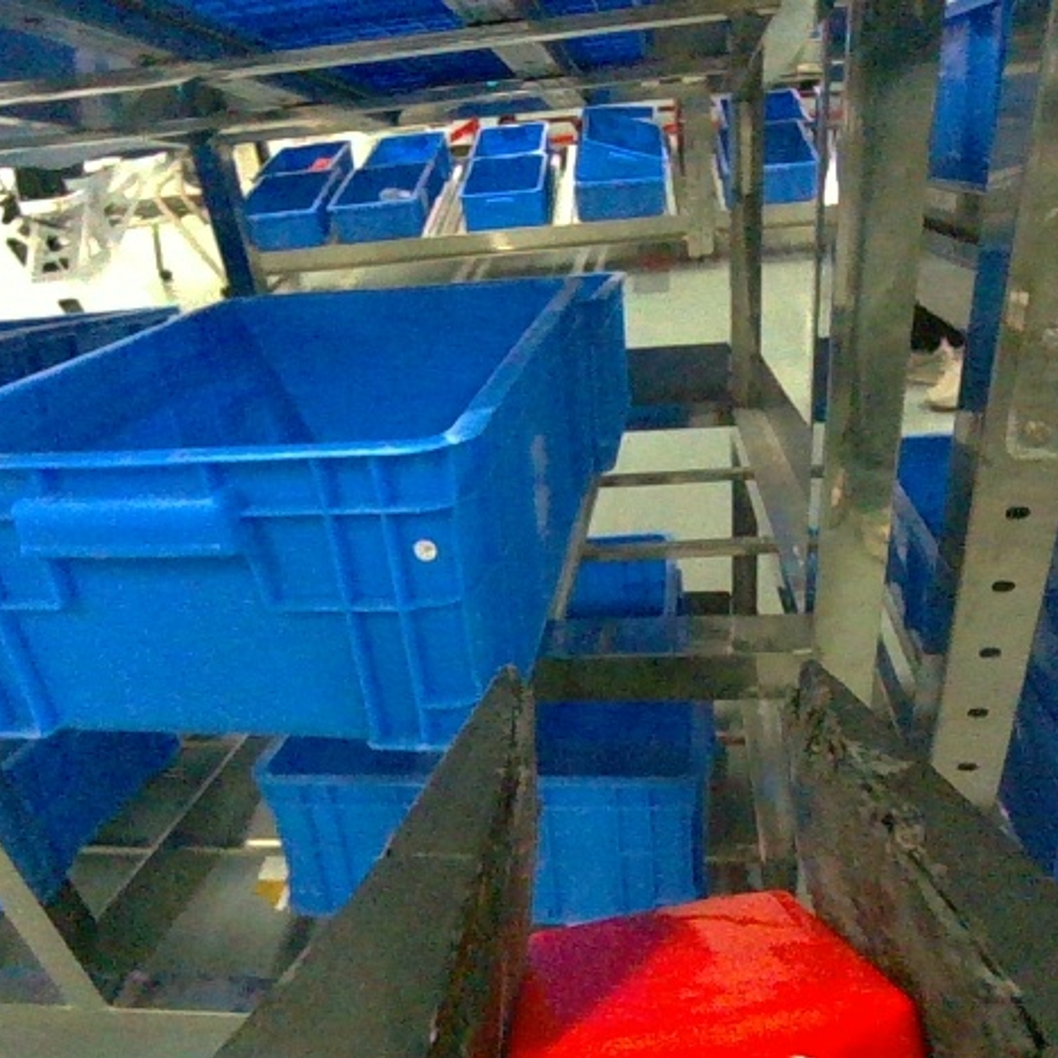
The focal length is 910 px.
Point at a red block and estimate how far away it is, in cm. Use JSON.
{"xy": [717, 1000], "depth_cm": 7.1}
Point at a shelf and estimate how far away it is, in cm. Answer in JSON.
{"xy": [1045, 340], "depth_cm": 45.3}
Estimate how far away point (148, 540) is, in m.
0.41
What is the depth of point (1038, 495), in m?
0.50
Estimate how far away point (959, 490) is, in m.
0.53
